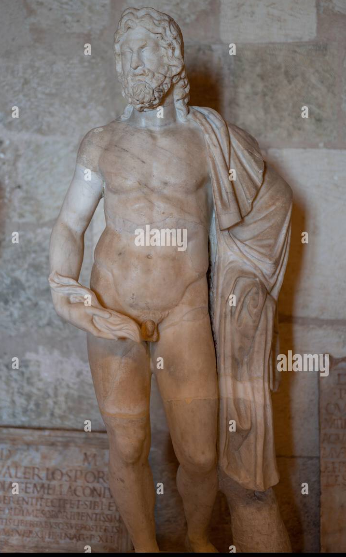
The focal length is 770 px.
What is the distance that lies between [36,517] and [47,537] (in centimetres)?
9

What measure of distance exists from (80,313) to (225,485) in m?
0.89

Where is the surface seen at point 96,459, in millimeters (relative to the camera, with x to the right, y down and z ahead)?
(-335, 795, 3415)

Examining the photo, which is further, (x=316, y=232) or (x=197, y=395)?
(x=316, y=232)

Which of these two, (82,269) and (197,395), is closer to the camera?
(197,395)

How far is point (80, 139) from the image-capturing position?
353 cm

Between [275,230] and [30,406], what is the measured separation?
151 centimetres

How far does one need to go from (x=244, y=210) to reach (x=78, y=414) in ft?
4.51

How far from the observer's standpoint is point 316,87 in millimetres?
3461

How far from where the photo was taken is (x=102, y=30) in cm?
350

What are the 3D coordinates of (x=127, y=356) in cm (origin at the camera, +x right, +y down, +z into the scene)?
(-16, 26, 263)

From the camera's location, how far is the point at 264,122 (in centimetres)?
347

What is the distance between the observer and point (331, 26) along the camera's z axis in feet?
11.3

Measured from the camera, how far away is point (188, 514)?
2.88m

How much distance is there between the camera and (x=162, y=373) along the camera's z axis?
8.77 feet

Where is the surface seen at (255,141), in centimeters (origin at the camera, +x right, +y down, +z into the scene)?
(30, -51, 285)

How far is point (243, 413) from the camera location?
2.77 meters

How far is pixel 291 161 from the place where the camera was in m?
3.46

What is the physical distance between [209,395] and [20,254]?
1.36 metres

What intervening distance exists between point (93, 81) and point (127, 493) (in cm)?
184
